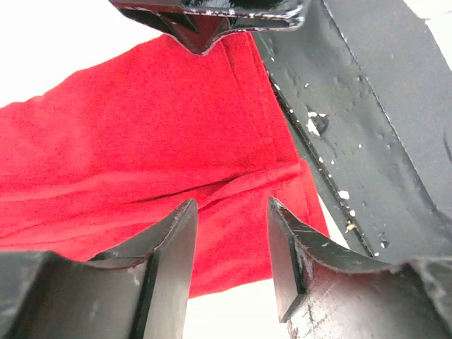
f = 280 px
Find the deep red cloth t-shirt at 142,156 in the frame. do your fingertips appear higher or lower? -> lower
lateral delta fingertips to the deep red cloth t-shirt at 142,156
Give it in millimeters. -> left: 78
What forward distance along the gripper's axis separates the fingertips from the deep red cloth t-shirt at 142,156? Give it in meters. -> 0.083
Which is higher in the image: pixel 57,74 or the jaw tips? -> pixel 57,74
